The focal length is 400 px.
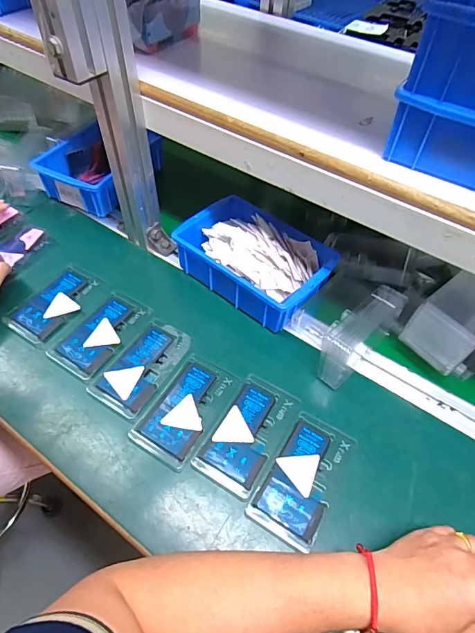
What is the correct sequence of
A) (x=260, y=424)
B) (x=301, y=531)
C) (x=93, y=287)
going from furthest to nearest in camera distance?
(x=93, y=287), (x=260, y=424), (x=301, y=531)

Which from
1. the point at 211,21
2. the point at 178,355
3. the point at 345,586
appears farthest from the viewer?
the point at 211,21

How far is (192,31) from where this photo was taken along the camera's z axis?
54.4 centimetres

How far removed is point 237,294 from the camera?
527 millimetres

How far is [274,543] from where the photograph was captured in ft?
1.264

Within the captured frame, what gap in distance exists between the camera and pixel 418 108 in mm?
329

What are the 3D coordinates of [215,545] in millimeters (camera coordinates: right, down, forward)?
(-21, 222, 385)

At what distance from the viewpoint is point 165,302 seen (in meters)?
0.556

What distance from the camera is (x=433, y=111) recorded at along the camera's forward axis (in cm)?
32.6

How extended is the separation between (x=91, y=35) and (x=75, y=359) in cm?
34.8

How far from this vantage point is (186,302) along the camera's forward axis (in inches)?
21.97

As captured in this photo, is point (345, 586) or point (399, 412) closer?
point (345, 586)

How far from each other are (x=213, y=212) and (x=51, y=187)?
284 millimetres

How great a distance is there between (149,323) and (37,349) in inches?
5.64

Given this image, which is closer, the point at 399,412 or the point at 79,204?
the point at 399,412

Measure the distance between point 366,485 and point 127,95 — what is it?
504 mm

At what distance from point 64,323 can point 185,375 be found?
0.608ft

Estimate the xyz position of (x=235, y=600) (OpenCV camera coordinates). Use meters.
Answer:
(-0.002, 0.222, 0.310)

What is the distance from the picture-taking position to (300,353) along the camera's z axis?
0.519m

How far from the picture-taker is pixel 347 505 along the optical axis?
15.83 inches

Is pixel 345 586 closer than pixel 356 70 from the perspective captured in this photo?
Yes

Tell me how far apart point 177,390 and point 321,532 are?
214mm

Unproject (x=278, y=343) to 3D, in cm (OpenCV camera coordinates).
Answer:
(5.4, 3.5, 52.7)
